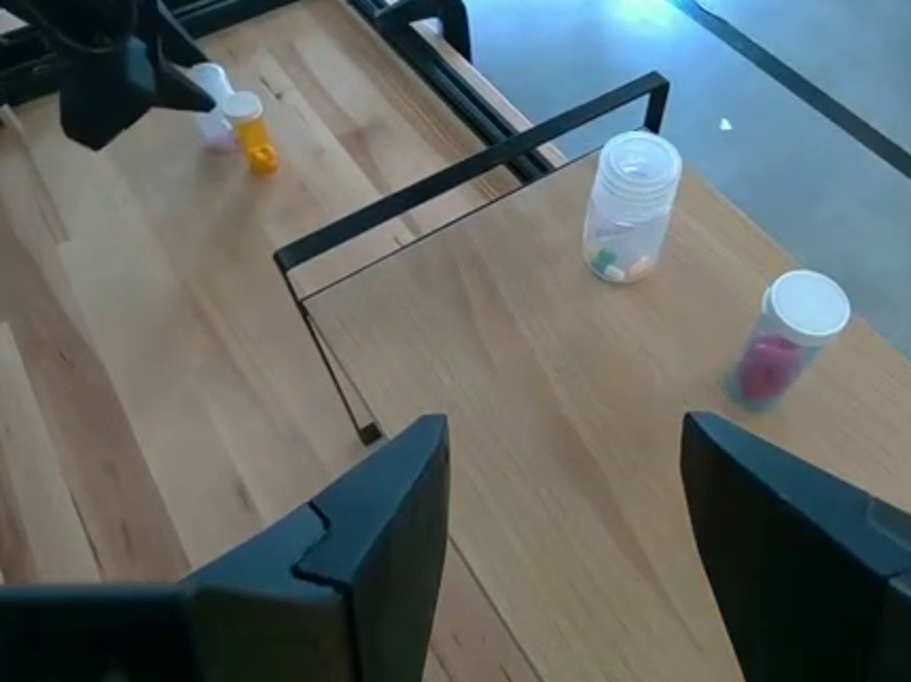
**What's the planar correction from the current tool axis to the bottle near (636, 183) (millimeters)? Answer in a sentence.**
Jog 36 millimetres right and 13 millimetres up.

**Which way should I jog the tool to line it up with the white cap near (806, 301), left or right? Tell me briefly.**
The white cap near (806, 301)? right.

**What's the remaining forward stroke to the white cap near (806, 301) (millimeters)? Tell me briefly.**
121 millimetres in the pointing direction.

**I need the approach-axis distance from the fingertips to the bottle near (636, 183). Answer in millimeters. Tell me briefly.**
167 millimetres more.

